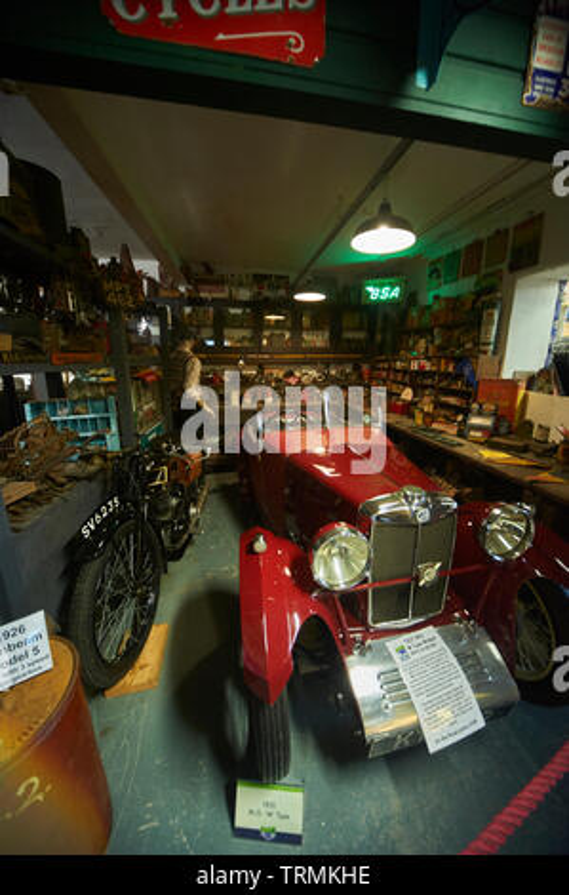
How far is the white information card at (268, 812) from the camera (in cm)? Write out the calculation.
Opposite edges: (233, 812), (303, 812)
Real span ≈ 24.6 cm
Apparent span = 303 − 233 = 70 px
Focal length ≈ 310 px
Distance = focal length × real span ÷ apparent span = 310 × 24.6 ÷ 70 = 108.9 cm
